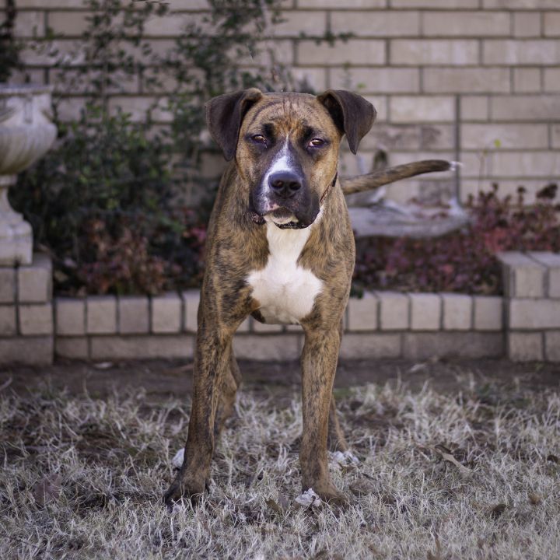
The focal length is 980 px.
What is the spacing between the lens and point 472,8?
7137 mm

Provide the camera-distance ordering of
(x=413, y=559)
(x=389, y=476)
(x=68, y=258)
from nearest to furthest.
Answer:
(x=413, y=559) → (x=389, y=476) → (x=68, y=258)

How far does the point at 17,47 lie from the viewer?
6.52m

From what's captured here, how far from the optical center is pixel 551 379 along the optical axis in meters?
5.69

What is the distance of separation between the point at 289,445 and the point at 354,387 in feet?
3.34

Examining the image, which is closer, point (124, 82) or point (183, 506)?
point (183, 506)

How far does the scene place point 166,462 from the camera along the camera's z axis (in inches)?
164

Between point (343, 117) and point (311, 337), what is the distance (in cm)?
86

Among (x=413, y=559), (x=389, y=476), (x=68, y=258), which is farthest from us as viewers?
(x=68, y=258)

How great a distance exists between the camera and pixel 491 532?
3432 millimetres

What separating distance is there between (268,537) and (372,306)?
277 cm

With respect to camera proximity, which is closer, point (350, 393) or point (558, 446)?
point (558, 446)

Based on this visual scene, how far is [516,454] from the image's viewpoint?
173 inches

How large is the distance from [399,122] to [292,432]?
10.7 feet

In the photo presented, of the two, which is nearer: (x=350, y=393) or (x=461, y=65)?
(x=350, y=393)

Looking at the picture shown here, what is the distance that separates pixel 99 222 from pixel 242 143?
252 centimetres

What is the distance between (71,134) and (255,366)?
210 centimetres

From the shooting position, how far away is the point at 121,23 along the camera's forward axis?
6.63 metres

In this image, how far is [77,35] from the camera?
680 centimetres

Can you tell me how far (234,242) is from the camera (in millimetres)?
3748

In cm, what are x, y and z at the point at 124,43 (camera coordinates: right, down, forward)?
(-108, -165, 683)

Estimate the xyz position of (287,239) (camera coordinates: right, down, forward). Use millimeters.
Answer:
(28, -154, 3699)

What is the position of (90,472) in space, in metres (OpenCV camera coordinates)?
(-0.77, 0.78, 4.00)
